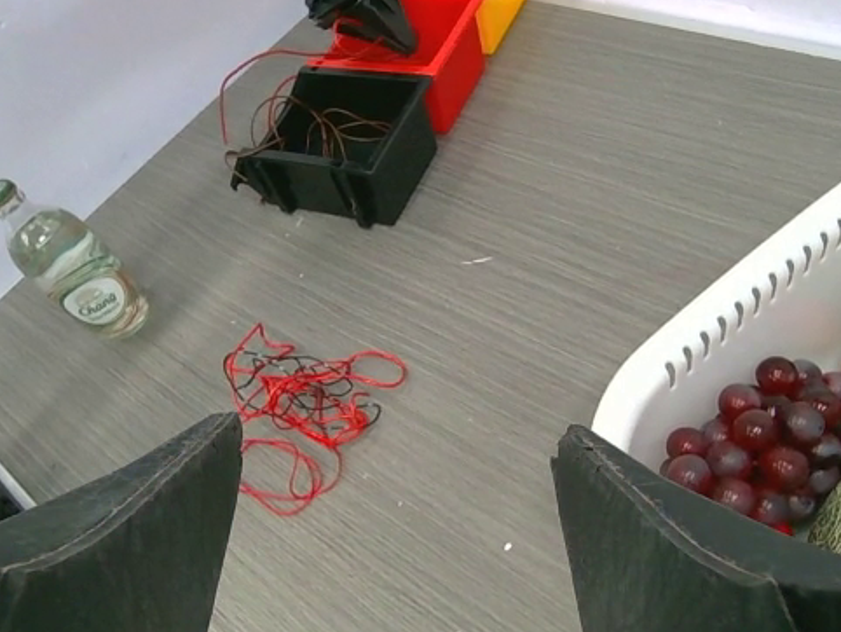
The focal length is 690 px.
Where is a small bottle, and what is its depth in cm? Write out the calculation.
Location: (58, 250)
Edge pixels: (37, 284), (90, 231)
Apparent size = √((90 − 37)² + (284 − 231)²) = 75 px
Physical size ≈ 6.0 cm
Depth = focal length × physical size / apparent size = 690 × 6.0 / 75 = 55.2 cm
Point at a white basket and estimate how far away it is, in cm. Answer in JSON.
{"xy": [798, 297], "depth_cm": 35.1}
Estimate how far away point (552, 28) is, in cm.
70.4
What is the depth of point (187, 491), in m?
0.116
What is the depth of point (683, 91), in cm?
61.0
